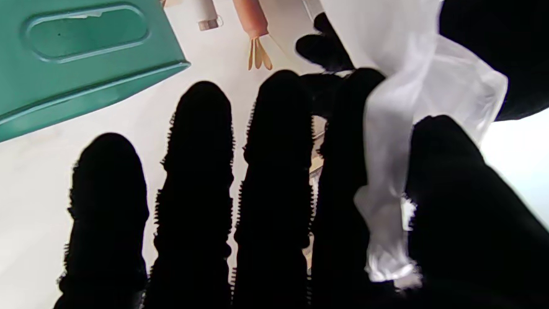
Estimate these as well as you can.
What's the distance to the point at (x=240, y=95) from the camera position? [cm] Use a full sentence.

The distance from the camera to the point at (x=240, y=95) is 74.3 cm.

is the point at (x=176, y=59) closer than 70 cm to the camera
Reply YES or NO.

YES

How far back from the lens is the point at (x=35, y=162)? [cm] Use a full sentence.

From where the picture was taken, the point at (x=35, y=162) is about 52.5 cm away.

The point at (x=80, y=40) or the point at (x=40, y=295), which one's closer? Use a full sentence.

Comparing the point at (x=40, y=295) and the point at (x=80, y=40), the smaller distance from the camera belongs to the point at (x=80, y=40).

Estimate the camera's range to the point at (x=69, y=95). [cm] Use a full sentence.

From the lens, the point at (x=69, y=95) is about 20.6 cm away.

